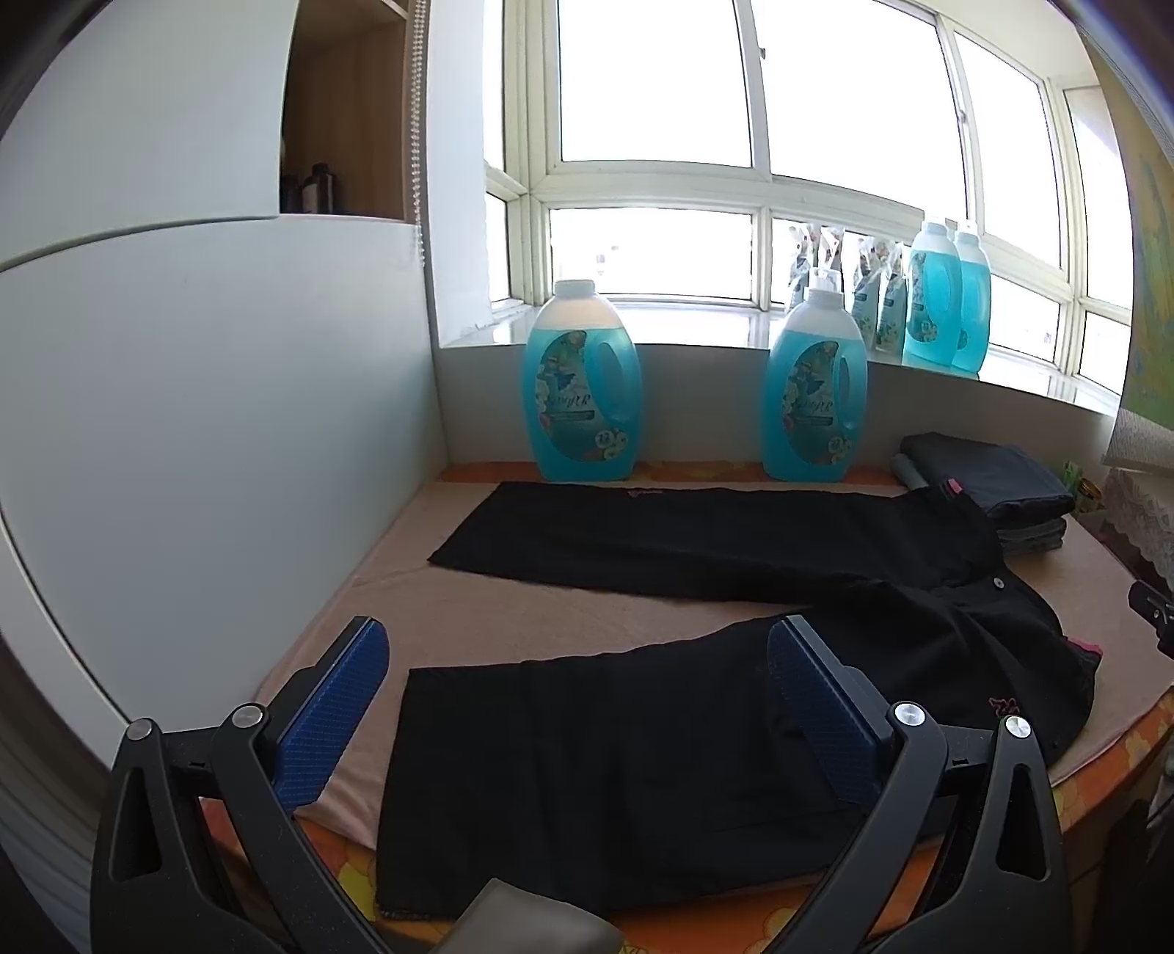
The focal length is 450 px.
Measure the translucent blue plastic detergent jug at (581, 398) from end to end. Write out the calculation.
True size ~ 24.9 cm
Opposite edges: (581, 280), (581, 481)
Size in the image = 481 - 280 = 201 px
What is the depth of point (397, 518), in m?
0.51
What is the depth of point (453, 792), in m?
0.21
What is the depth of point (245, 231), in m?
0.22
